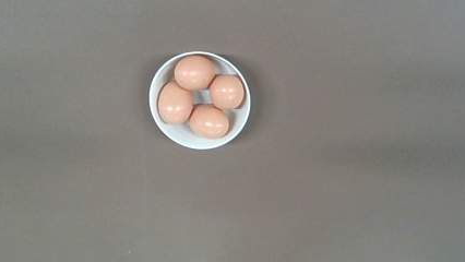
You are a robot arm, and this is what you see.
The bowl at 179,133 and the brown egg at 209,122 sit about 4.4cm from each other.
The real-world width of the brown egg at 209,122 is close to 4.6cm.
